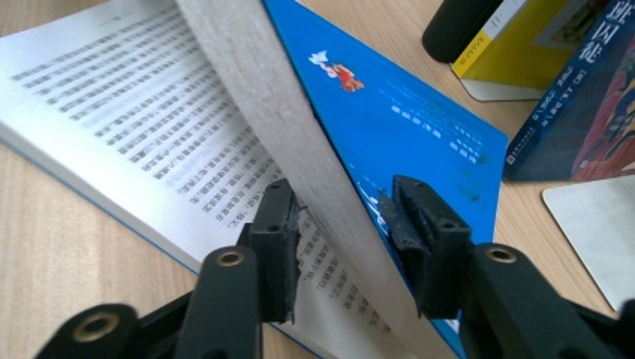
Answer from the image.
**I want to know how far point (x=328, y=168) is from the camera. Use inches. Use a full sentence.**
The depth of point (x=328, y=168) is 3.8 in.

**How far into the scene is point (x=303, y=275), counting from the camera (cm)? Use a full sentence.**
Seen from the camera, point (x=303, y=275) lies at a depth of 15.1 cm.

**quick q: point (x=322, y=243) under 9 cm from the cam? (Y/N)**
N.

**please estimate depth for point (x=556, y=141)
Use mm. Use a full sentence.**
Point (x=556, y=141) appears at a camera distance of 208 mm.

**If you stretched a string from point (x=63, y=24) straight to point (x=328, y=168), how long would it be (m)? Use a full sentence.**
Between point (x=63, y=24) and point (x=328, y=168), the distance is 0.187 m.

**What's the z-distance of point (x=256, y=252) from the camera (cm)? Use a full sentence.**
Point (x=256, y=252) lies at roughly 7.4 cm from the camera.

